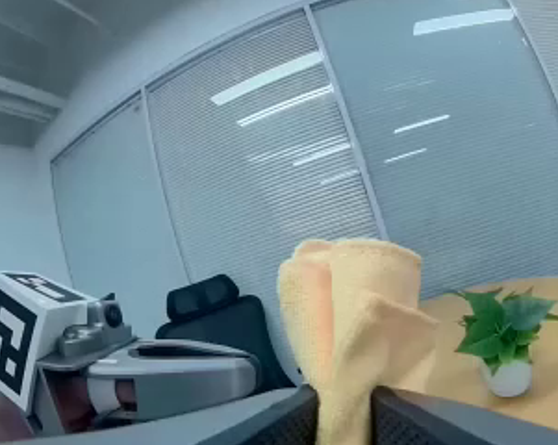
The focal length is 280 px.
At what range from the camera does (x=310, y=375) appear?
98mm

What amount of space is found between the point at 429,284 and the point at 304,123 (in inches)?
39.88

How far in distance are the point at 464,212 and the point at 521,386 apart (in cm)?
99.6

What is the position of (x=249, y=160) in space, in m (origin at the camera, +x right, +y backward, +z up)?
(-0.159, -1.487, 0.324)

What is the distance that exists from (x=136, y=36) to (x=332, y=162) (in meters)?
1.76

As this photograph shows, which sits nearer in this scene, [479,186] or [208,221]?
[479,186]

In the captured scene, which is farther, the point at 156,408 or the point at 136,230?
the point at 136,230

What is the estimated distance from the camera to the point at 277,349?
1.41 m

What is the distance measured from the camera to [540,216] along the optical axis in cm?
100.2

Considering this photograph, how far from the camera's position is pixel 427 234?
3.905 feet

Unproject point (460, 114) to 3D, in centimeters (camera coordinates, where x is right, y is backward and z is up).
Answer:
(86.1, -115.1, 55.8)

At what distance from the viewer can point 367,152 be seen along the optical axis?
1.29m

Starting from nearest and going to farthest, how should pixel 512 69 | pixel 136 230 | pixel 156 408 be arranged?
pixel 156 408
pixel 512 69
pixel 136 230

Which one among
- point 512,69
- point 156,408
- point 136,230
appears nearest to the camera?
point 156,408

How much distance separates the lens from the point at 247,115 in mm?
1500

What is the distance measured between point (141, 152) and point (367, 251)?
1909 millimetres

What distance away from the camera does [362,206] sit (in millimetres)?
1293

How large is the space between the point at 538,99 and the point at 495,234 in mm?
780

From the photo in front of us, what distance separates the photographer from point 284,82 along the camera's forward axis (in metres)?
1.44

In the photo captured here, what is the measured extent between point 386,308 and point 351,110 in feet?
4.60

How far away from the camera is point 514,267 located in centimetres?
103.9

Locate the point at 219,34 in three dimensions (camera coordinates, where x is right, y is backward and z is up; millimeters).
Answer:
(-398, -1585, 1135)

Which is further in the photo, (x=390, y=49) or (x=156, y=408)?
(x=390, y=49)
